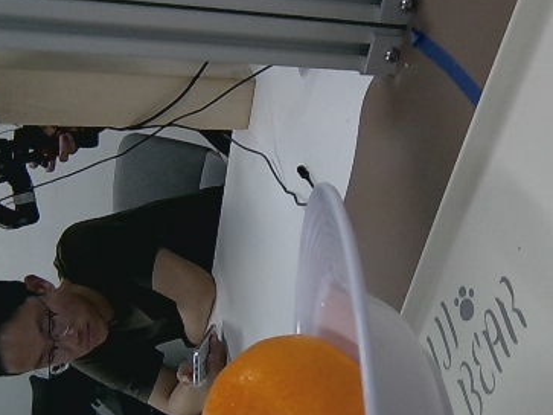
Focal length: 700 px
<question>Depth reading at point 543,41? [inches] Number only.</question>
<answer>12.7</answer>
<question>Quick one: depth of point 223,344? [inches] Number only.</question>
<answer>55.0</answer>
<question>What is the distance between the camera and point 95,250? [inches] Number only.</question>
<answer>60.2</answer>
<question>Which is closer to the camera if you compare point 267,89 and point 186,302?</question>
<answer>point 267,89</answer>
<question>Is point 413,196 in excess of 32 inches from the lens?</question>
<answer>no</answer>
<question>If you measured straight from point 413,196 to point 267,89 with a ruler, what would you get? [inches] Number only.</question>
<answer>26.3</answer>
